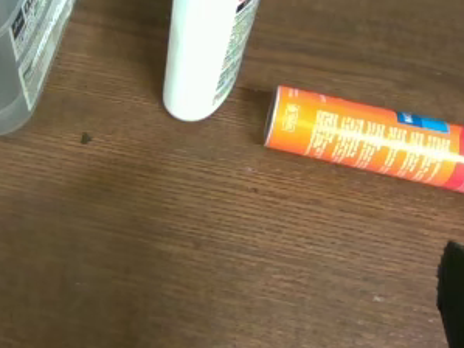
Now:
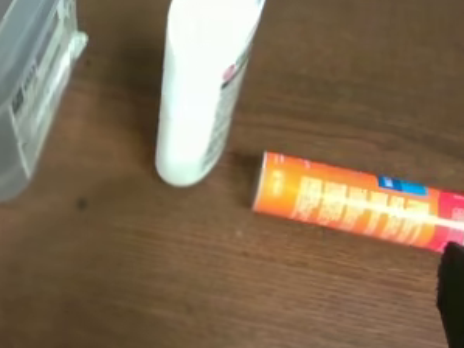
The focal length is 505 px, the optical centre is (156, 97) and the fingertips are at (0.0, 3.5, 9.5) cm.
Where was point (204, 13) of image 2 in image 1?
out of view
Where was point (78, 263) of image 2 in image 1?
[83, 197]
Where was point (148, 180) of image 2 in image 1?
[155, 115]
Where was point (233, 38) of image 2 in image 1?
out of view
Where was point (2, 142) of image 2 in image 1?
[2, 68]
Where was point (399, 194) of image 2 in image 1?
[419, 131]
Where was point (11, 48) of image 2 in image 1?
out of view
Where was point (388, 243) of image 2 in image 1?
[404, 181]
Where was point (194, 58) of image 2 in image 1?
out of view
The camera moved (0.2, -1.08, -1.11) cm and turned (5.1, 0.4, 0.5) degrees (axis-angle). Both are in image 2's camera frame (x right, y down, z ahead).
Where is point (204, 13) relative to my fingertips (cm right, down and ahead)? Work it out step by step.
Match in image 1: out of view, so can't triangulate
Estimated depth ≈ 16.7 cm
Right of the camera = (x - centre x) · depth / focal length = (204 - 156) · 16.7 / 505 = 1.6 cm
Down from the camera = (y - centre y) · depth / focal length = (13 - 97) · 16.7 / 505 = -2.8 cm
Offset = (right, down, depth) - fingertips = (1.6, -2.8, 16.7) - (0.0, 3.5, 9.5) = (1.6, -6.3, 7.2) cm
Between the fingers? no
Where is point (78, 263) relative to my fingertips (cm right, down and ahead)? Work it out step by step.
Match in image 1: (83, 197)
Lens distortion: small
With the camera's turn undone = (83, 197) rotated by (-5.1, -0.4, -0.5) degrees = (79, 245)
Shift in y = 245 - 263 = -18 px
Pixels from centre = 245 - 97 = 148 px
Depth = (focal length · move down - pixels from centre · move ahead) / shift = (505 · (-1.08) - 148 · (-1.11)) / (-18) = (-545.4 - (-164.28)) / (-18) = -381.12 / (-18) = 21.2 cm
Right of the camera = (x - centre x) · depth / focal length = (78 - 156) · 21.2 / 505 = -3.3 cm
Down from the camera = (y - centre y) · depth / focal length = (263 - 97) · 21.2 / 505 = 7.0 cm
Offset = (right, down, depth) - fingertips = (-3.3, 7.0, 21.2) - (0.0, 3.5, 9.5) = (-3.3, 3.5, 11.7) cm
Between the fingers? no
